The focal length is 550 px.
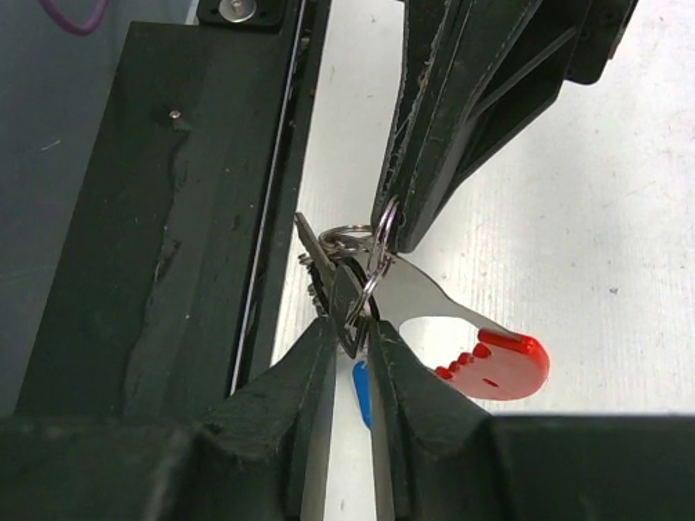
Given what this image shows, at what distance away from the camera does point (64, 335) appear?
36.6 centimetres

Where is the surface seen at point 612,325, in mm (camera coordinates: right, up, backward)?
(175, -43, -353)

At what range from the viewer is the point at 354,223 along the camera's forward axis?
0.393 m

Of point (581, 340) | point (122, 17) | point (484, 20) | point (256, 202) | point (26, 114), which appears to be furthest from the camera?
point (122, 17)

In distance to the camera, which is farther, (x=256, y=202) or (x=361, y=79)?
(x=361, y=79)

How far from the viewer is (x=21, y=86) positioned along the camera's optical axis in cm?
43.4

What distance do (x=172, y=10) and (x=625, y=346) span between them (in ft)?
1.423

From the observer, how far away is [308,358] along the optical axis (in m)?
0.112

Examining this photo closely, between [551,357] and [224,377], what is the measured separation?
0.212 meters

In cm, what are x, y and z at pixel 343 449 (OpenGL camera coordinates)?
(-0.2, -11.7, -33.5)

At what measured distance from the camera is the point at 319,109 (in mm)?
421

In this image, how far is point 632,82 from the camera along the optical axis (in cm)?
41.4

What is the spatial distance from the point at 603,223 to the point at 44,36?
1.515ft

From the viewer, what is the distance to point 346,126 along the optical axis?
414 mm

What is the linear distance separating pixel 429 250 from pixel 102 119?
268 millimetres

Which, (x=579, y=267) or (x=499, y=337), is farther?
(x=579, y=267)

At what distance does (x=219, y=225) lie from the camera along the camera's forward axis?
38.9 centimetres

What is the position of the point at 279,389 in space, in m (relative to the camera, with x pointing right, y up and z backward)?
(-0.012, -0.022, -0.095)

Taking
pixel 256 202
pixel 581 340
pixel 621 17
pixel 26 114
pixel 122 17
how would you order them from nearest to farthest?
pixel 621 17
pixel 581 340
pixel 256 202
pixel 26 114
pixel 122 17

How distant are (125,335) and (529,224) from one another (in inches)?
11.27

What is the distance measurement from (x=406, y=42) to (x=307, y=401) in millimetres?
89

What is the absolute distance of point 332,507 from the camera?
32.4 cm
